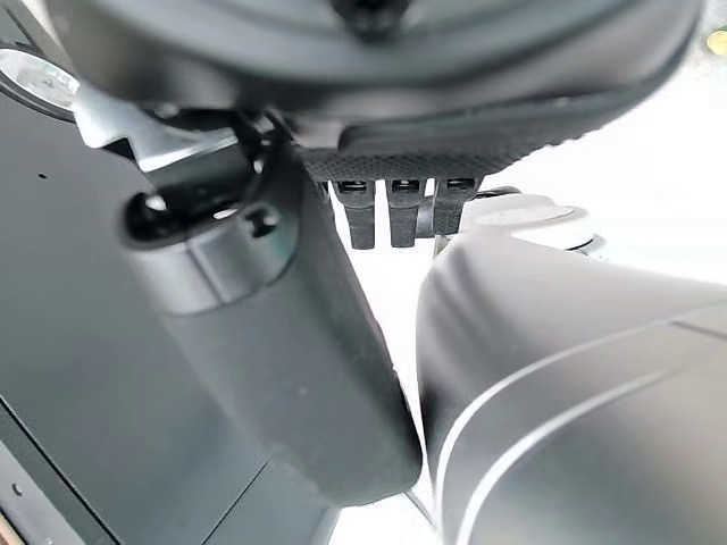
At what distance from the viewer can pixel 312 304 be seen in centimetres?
6.9

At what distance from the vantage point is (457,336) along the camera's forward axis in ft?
0.323

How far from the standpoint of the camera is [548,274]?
0.101 metres

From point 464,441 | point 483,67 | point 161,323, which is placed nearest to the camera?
point 483,67

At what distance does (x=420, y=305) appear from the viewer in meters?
0.123

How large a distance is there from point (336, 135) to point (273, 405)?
0.194ft

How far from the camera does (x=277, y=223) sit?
61 mm

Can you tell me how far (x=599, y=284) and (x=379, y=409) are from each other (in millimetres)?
67

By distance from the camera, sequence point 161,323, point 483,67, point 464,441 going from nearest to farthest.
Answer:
1. point 483,67
2. point 464,441
3. point 161,323

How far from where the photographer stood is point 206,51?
1.77 inches

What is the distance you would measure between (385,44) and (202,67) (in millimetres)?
26

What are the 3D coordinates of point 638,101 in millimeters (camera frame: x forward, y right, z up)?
(63, 53, 34)

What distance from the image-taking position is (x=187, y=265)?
5.6cm

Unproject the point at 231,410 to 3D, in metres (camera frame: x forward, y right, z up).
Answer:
(0.079, -0.029, -0.029)

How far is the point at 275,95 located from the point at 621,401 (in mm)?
81

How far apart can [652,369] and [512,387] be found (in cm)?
2.5

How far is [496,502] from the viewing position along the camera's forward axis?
0.212 feet

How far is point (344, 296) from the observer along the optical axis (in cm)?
7.5

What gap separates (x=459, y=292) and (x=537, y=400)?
0.048 m

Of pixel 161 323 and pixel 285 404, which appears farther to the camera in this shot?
pixel 161 323

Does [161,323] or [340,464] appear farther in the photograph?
[161,323]

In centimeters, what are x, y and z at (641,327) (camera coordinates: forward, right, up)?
(7.3, 6.2, -1.0)

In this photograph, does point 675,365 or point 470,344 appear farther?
point 470,344
